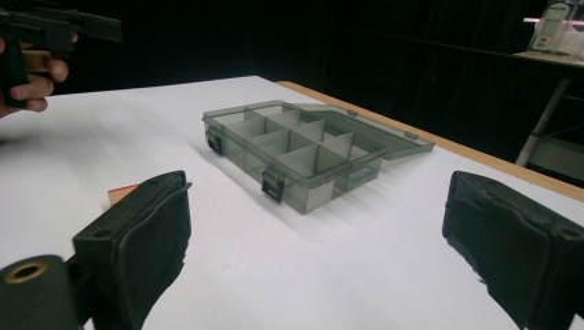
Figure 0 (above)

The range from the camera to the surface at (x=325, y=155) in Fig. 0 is thirty-three centimetres.
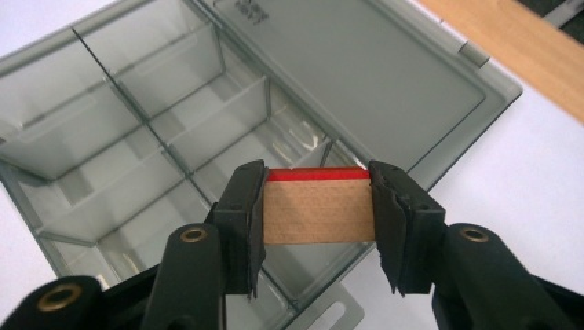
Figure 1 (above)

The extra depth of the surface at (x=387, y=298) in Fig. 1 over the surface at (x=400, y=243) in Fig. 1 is nine centimetres.
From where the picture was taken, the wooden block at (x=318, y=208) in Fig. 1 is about eight centimetres away.
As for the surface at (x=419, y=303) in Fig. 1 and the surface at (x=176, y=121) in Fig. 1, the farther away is the surface at (x=176, y=121) in Fig. 1.
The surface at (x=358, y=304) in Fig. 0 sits twenty-one centimetres from the camera.
